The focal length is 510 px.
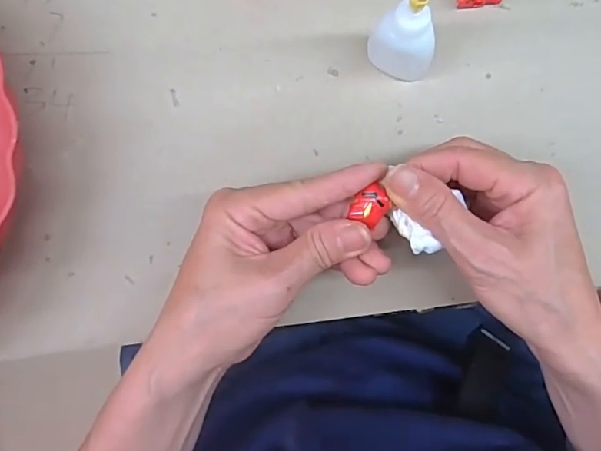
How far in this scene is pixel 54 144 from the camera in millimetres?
294

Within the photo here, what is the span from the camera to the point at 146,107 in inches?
11.45

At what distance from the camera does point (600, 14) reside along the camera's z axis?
0.28 metres

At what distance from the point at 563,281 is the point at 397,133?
0.404ft

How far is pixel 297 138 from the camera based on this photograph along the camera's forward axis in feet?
0.95

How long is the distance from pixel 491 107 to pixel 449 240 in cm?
10.8

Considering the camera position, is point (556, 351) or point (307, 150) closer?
point (556, 351)

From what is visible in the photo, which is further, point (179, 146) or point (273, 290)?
point (179, 146)

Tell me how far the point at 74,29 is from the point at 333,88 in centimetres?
14.9

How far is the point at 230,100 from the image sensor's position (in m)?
0.29

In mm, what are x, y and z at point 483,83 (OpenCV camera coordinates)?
(108, -84, 286)

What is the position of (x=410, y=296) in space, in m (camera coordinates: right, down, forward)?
(0.065, 0.042, 0.298)

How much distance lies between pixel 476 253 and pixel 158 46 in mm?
207

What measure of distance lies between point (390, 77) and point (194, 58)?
0.369ft

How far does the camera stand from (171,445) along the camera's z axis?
0.876ft

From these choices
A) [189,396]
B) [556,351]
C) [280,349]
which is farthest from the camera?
[280,349]

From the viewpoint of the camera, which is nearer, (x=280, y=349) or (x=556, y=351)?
(x=556, y=351)

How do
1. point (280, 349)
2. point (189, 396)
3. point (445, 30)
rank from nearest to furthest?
point (189, 396)
point (445, 30)
point (280, 349)

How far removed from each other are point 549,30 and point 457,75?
6.2 centimetres

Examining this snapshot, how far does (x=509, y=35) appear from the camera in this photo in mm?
284

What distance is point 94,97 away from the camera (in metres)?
0.29

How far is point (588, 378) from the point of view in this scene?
0.22 m

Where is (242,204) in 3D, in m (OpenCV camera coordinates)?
(-0.027, -0.010, 0.242)
